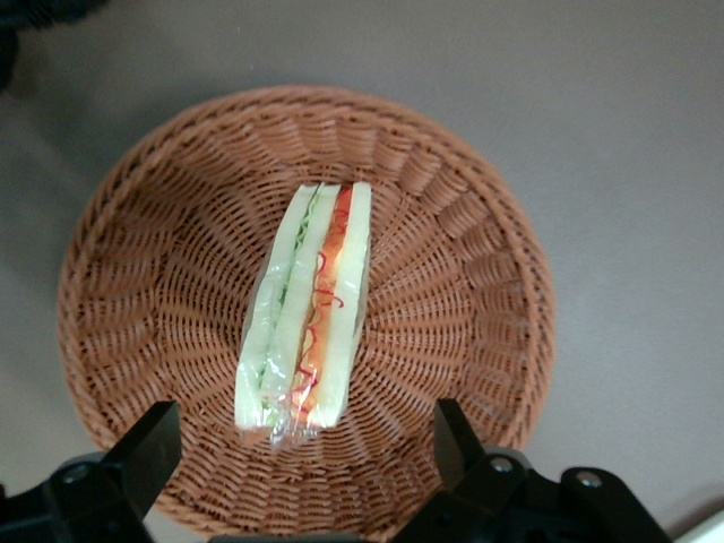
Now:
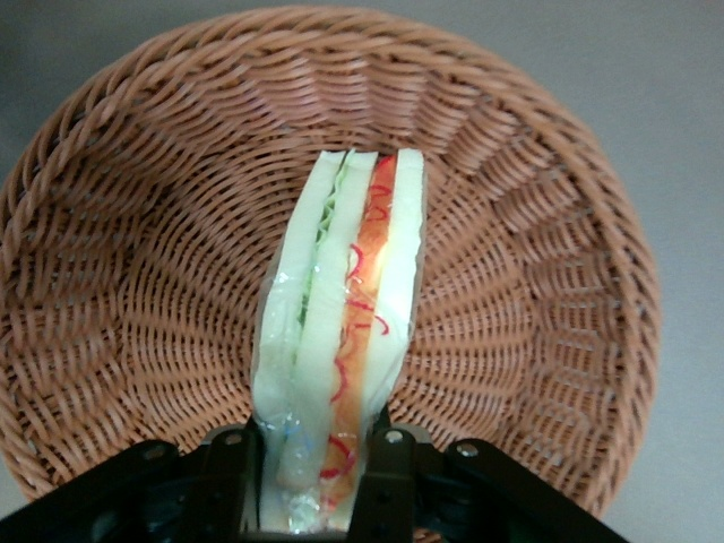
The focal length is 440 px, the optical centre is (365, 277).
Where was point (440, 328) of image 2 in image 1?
[398, 311]
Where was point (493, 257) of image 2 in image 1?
[438, 257]
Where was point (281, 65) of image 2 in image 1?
[275, 124]
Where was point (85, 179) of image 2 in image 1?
[137, 205]
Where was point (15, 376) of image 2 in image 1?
[85, 349]
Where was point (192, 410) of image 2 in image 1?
[212, 379]
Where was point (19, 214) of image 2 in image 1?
[94, 231]
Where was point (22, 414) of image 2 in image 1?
[89, 378]
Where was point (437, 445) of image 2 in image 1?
[399, 405]
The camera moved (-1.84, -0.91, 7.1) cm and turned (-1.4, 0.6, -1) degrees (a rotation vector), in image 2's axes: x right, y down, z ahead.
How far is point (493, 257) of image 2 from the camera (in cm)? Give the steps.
Match in image 1: (438, 257)
Lens distortion: small
Corrected for the turn = (438, 257) rotated by (1.4, -0.6, 1) degrees = (434, 247)
Parallax in x = 434 − 493 = -59 px
Pixels from centre = 434 − 365 = 69 px
Depth = (focal length × move right − pixels from centre × move ahead) ÷ parallax = (440 × (-1.84) − 69 × 7.1) ÷ (-59) = (-809.6 − 489.9) ÷ (-59) = -1299.5 ÷ (-59) = 22.0 cm
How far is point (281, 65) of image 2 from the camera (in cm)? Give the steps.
Match in image 1: (275, 124)
Lens distortion: small
Corrected for the turn = (275, 124) rotated by (1.4, -0.6, 1) degrees = (272, 110)
Parallax in y = 110 − 65 = 45 px
Pixels from centre = 110 − 277 = -167 px
Depth = (focal length × move down − pixels from centre × move ahead) ÷ parallax = (440 × (-0.91) − (-167) × 7.1) ÷ 45 = (-400.4 − (-1185.7)) ÷ 45 = 785.3 ÷ 45 = 17.5 cm
